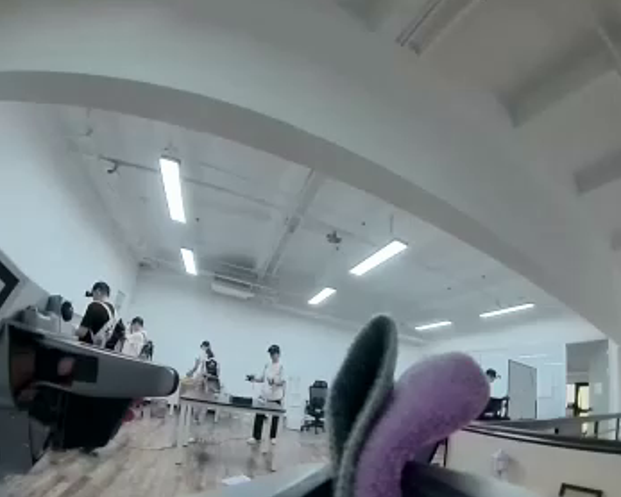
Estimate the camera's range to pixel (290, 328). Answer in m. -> 5.66
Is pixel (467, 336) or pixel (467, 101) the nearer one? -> pixel (467, 101)
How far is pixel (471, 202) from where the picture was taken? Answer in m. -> 1.47
